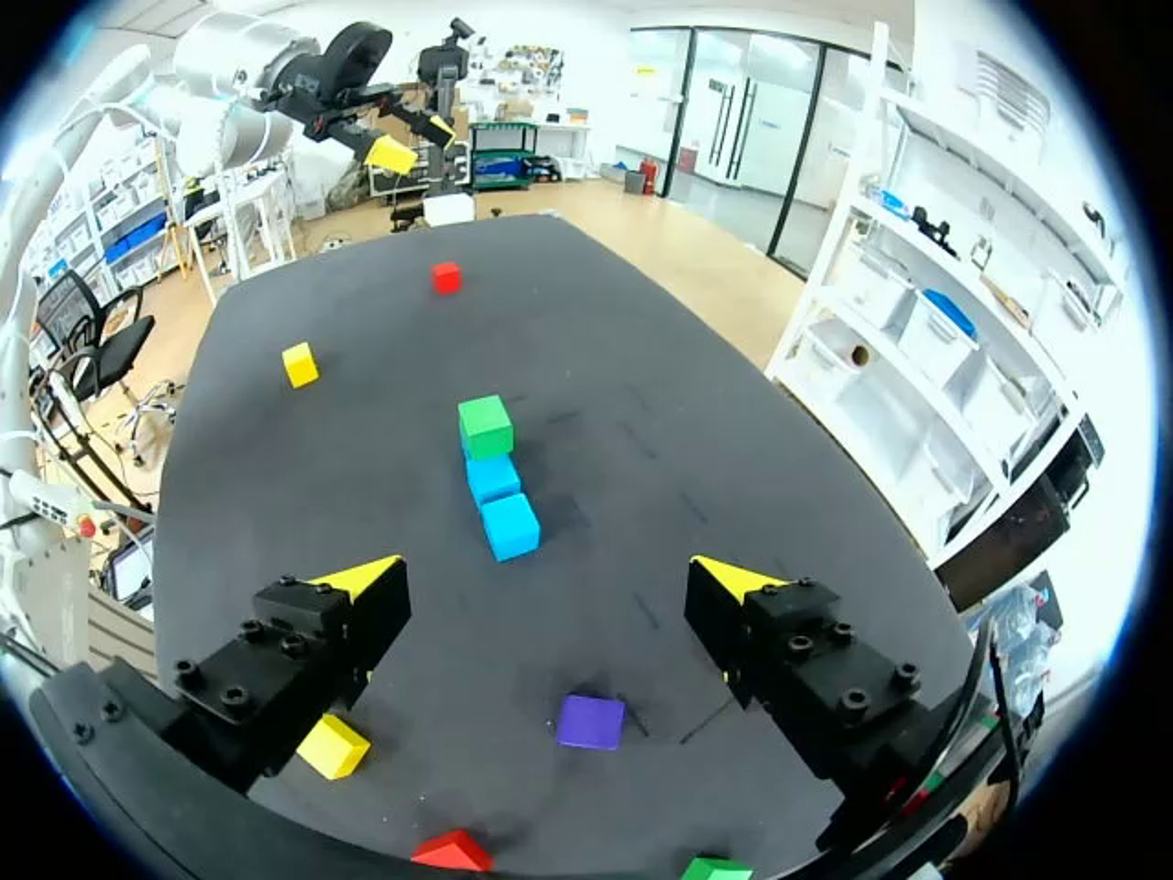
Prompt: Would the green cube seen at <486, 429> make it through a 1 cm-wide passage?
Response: No

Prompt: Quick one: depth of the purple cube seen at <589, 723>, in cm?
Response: 16

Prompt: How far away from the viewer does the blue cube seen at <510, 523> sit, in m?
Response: 0.24

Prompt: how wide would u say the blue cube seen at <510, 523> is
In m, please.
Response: 0.03

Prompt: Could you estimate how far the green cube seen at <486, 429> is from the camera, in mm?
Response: 249

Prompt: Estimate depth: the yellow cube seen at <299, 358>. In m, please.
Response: 0.32

